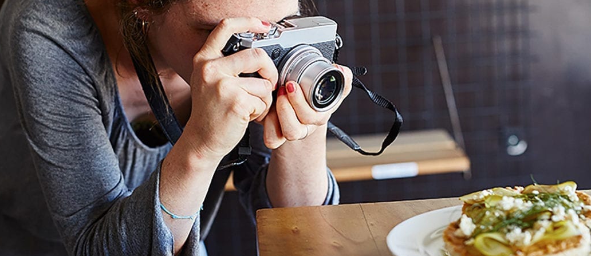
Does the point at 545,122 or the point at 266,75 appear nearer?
the point at 266,75

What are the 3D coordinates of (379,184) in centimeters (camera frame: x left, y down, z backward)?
(-24, 16, -237)

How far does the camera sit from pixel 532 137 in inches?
93.0

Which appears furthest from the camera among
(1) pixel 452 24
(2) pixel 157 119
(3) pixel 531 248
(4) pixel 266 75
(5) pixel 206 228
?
(1) pixel 452 24

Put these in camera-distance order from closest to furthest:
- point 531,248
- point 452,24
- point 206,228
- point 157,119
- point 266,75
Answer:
point 531,248
point 266,75
point 157,119
point 206,228
point 452,24

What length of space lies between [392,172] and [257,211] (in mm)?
1168

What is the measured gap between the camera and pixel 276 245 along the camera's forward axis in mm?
797

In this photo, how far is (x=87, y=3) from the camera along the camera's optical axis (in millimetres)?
1093

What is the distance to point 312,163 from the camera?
1131mm

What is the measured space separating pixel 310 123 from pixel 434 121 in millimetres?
1426

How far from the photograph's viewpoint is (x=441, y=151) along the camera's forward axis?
210 centimetres

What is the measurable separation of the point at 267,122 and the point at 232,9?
0.13 metres

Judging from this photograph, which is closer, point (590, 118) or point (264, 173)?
point (264, 173)

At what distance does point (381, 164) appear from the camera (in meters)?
2.03

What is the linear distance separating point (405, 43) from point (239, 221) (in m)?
0.69

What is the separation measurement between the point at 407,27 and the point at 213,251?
33.3 inches

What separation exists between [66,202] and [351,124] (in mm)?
1387

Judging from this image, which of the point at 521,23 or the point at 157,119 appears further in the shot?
the point at 521,23

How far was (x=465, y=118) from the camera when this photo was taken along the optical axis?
2.34m

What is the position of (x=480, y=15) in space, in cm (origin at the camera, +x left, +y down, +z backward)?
(-51, -31, -227)

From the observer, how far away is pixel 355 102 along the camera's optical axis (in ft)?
7.59

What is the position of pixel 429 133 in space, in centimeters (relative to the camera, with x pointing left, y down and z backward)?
(-37, 1, -228)

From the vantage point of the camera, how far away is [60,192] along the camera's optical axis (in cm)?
101
